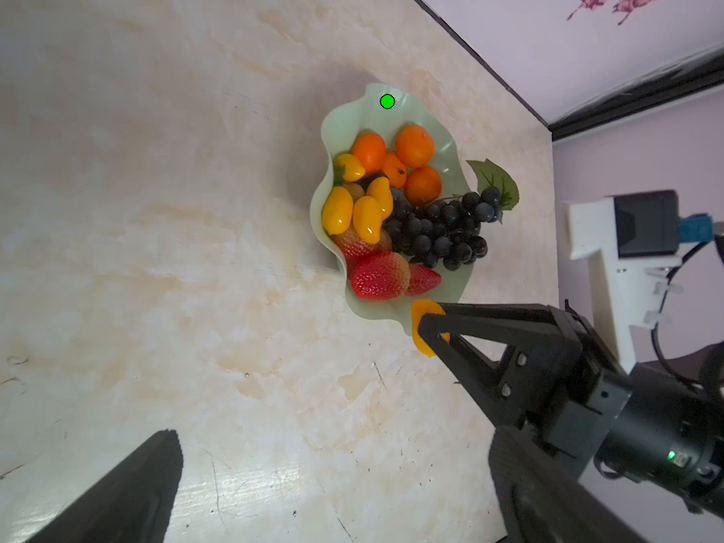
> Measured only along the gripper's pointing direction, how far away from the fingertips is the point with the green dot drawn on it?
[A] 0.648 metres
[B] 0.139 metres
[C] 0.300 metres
C
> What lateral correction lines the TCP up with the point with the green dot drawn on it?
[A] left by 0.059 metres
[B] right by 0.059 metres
B
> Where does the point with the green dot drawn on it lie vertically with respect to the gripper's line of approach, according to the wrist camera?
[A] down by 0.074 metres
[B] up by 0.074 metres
B
